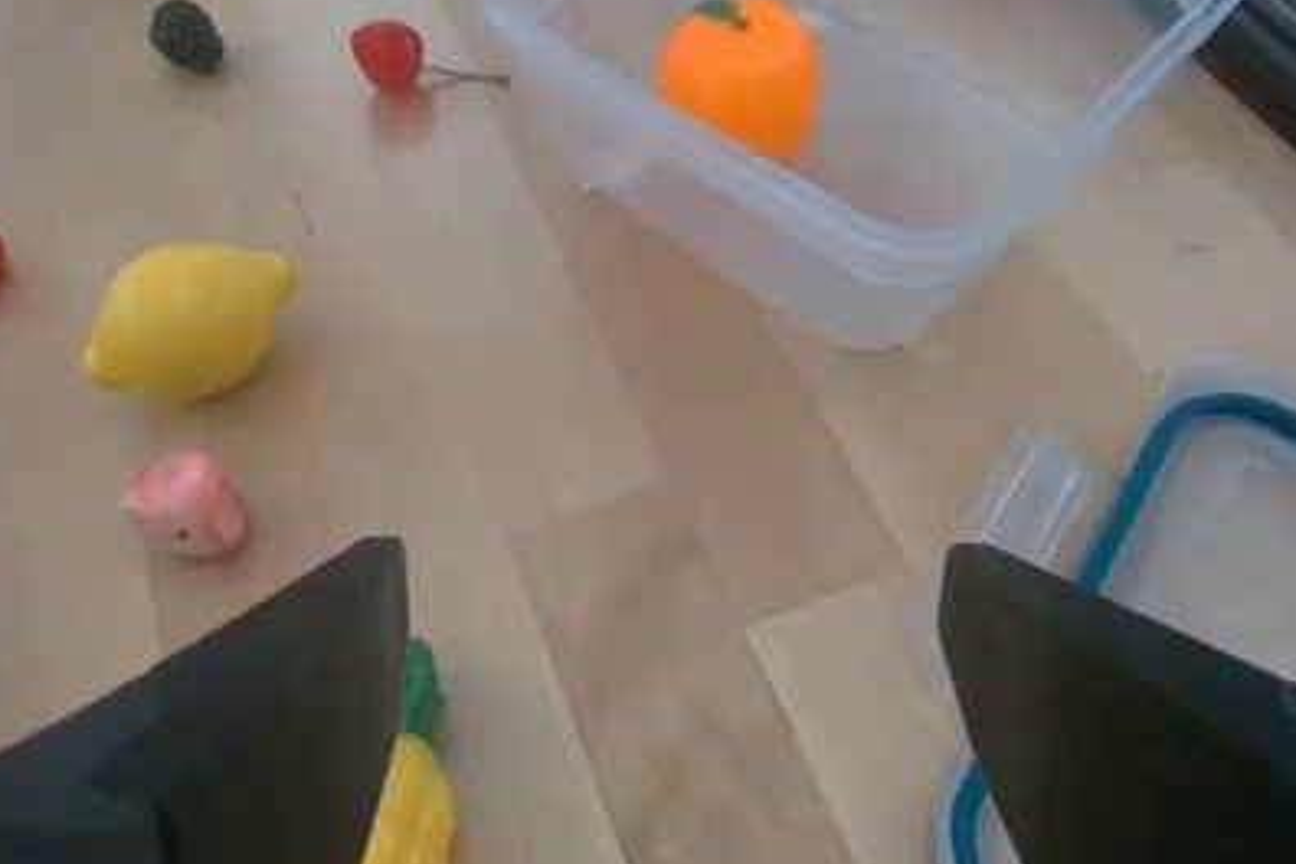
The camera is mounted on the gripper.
Input: To pick up the lemon at (191, 302), how wide is it across?
Output: The real width of the lemon at (191, 302) is roughly 0.046 m.
Input: Distance of the lemon at (191, 302) relative to the orange at (738, 76)?
Output: The real-world distance between the orange at (738, 76) and the lemon at (191, 302) is approximately 0.171 m.
